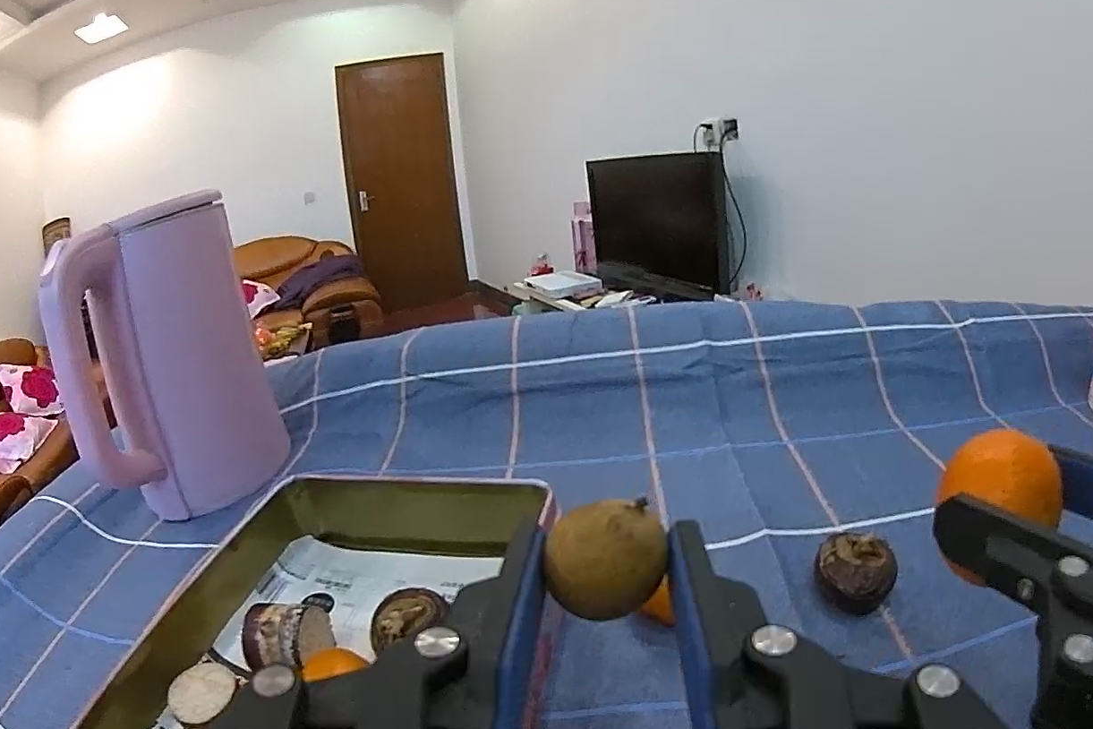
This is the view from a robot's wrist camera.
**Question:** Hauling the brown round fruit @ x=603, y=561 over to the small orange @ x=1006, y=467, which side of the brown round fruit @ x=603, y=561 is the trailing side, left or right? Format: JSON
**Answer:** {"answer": "left"}

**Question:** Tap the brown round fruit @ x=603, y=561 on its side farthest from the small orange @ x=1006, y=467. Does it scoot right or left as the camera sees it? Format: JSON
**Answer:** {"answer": "right"}

